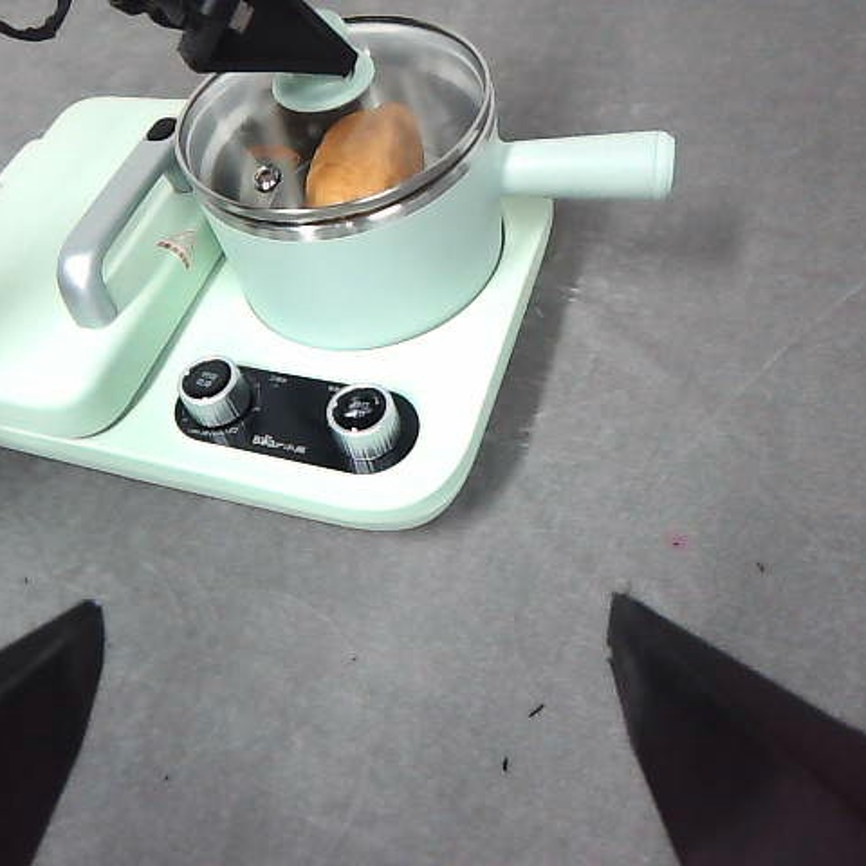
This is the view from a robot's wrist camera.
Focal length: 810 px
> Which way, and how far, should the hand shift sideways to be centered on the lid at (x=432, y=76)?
1.6 inches right
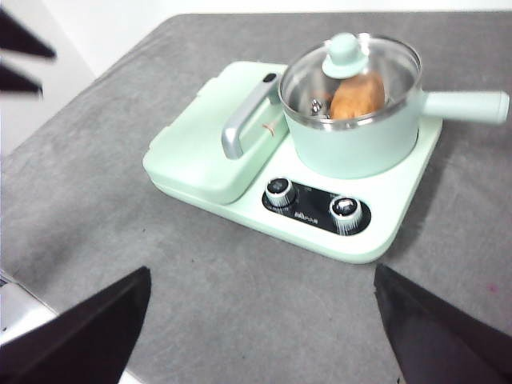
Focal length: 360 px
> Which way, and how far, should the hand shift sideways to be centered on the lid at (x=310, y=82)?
2.3 inches right
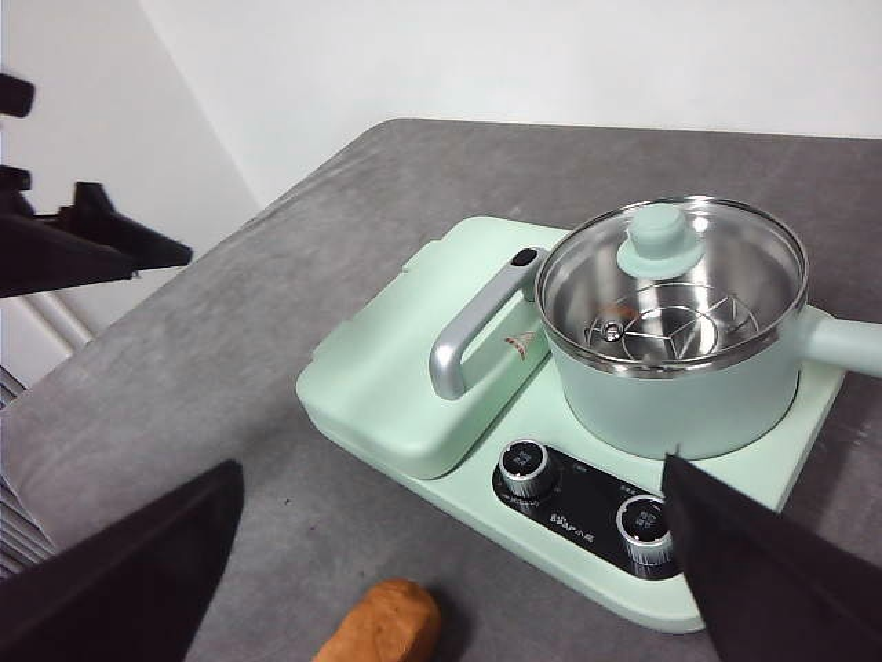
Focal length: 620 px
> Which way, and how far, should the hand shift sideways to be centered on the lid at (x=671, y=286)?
5.2 inches right
